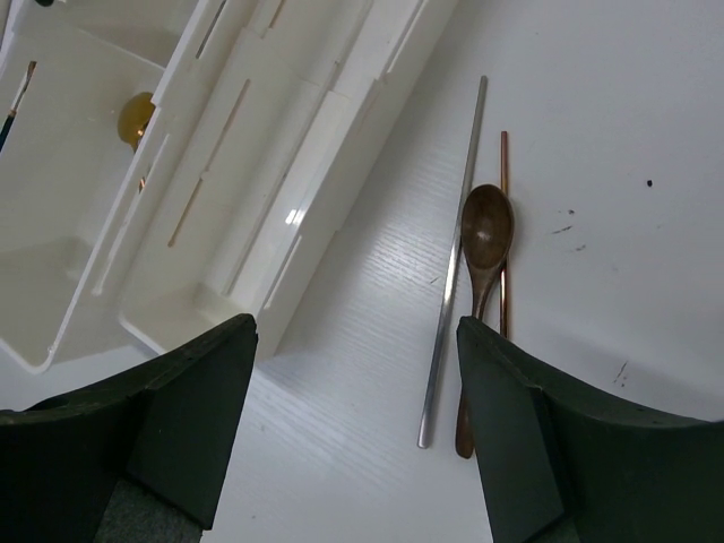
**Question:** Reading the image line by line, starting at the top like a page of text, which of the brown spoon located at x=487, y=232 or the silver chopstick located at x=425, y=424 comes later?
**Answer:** the silver chopstick

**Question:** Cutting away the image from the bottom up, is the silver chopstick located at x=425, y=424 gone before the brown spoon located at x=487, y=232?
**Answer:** yes

